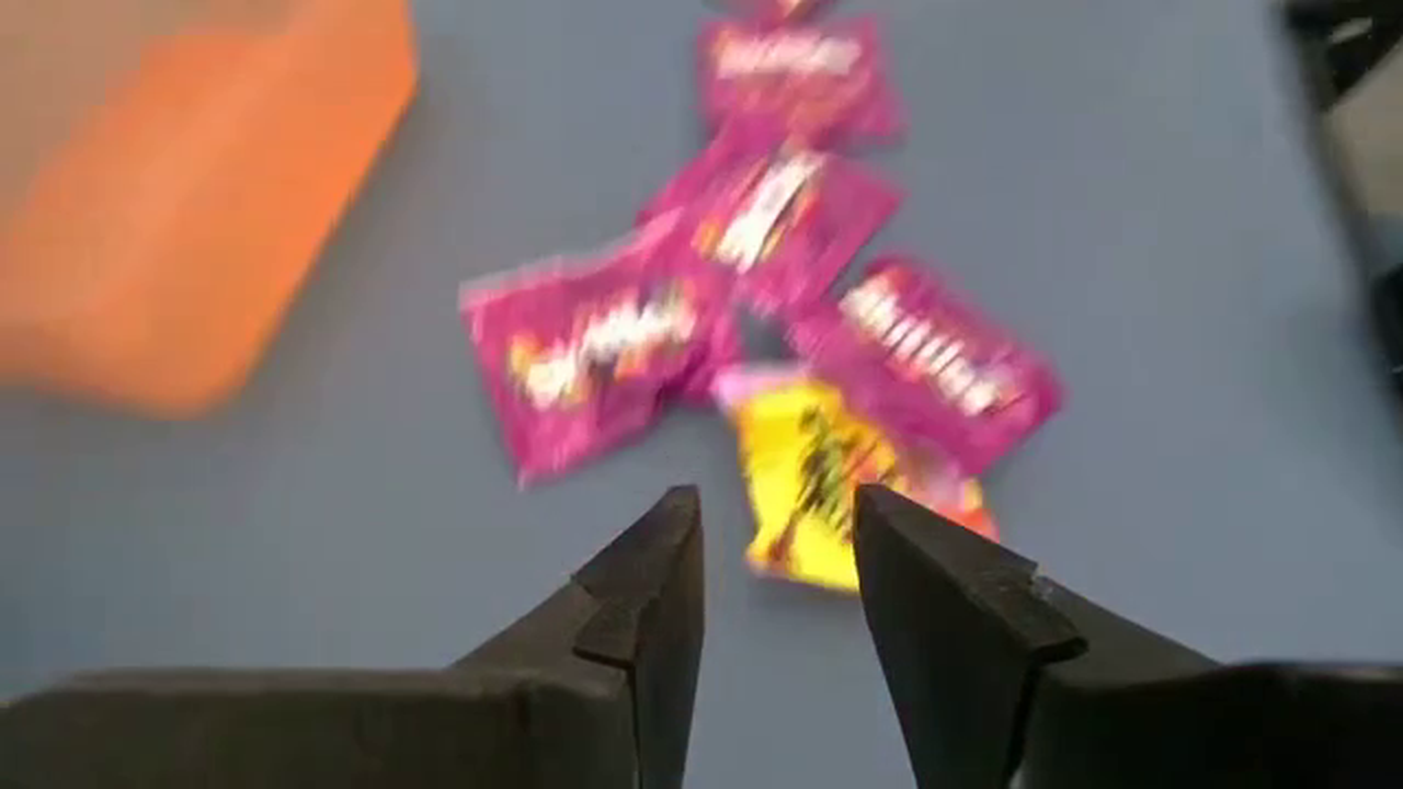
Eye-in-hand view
Q: In this image, is the magenta packet at pixel column 932, row 371 narrower than 0.05m?
A: No
Q: Depth comparison between the orange bin at pixel column 215, row 204 and the magenta packet at pixel column 932, row 371: which is farther?
A: As for the orange bin at pixel column 215, row 204 and the magenta packet at pixel column 932, row 371, the farther away is the magenta packet.
